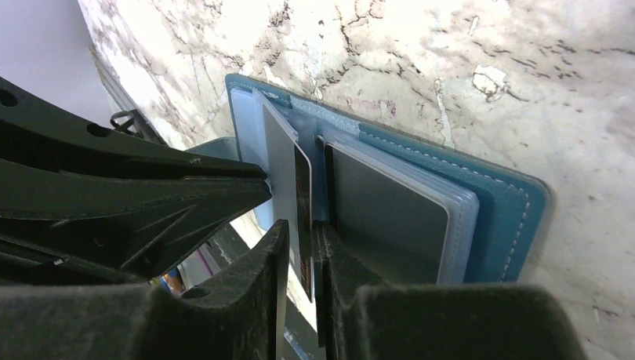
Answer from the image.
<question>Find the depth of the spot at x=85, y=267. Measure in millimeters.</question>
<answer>144mm</answer>
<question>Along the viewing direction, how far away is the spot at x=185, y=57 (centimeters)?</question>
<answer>23.2cm</answer>
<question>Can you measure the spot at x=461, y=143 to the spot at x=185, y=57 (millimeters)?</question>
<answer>204mm</answer>
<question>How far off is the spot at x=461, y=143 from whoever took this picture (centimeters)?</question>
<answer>9.2cm</answer>
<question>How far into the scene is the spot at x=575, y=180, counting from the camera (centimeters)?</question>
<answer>7.3cm</answer>
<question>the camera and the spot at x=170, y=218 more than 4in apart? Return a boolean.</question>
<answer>true</answer>
